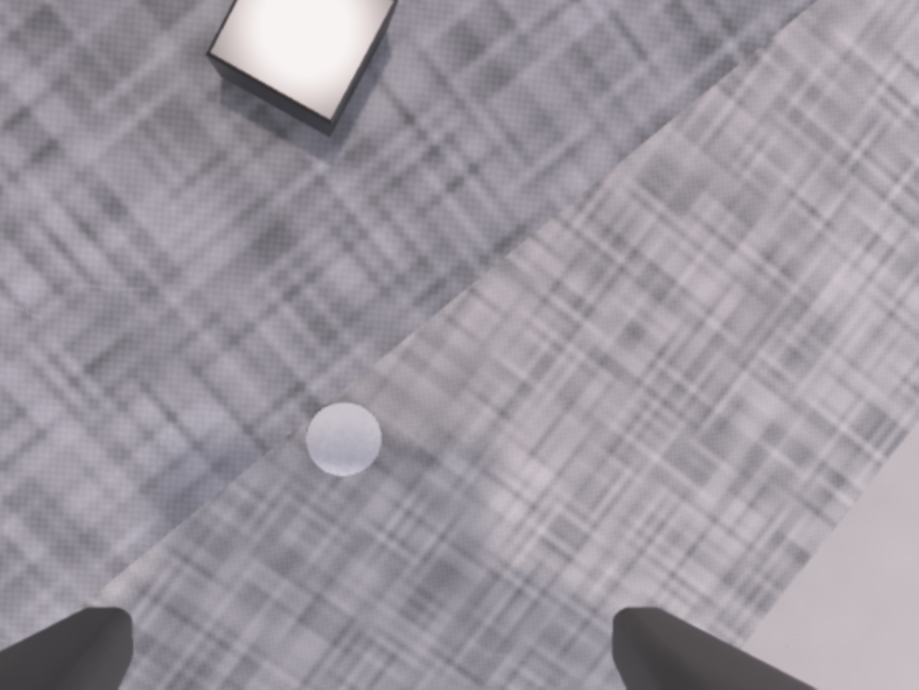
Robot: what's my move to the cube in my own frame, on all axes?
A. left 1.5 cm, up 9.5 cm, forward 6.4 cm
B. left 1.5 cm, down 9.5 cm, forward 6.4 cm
A
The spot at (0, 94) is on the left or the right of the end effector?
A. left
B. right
A
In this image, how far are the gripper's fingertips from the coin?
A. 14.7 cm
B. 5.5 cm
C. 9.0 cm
C
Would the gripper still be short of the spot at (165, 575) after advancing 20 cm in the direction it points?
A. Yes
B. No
B
